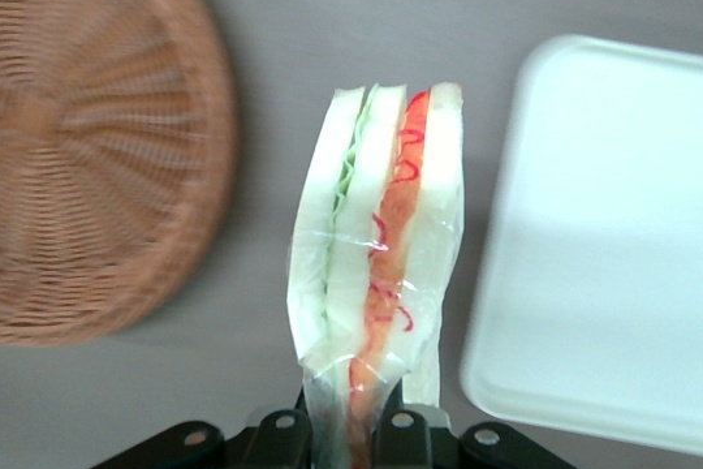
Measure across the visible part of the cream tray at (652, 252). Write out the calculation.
Physical size ≈ 27.1 cm
Edge pixels: (631, 442), (695, 56)
Size in the image = √((695 - 631)² + (442 - 56)²) = 391 px
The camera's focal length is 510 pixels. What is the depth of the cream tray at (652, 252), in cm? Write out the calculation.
Depth = focal length × physical size / size in the image = 510 × 27.1 / 391 = 35.3 cm
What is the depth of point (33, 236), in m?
0.356
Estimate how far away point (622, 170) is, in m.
0.333
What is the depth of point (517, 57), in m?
0.326
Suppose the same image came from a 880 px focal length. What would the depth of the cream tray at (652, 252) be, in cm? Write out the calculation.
Depth = focal length × physical size / size in the image = 880 × 27.1 / 391 = 61.0 cm
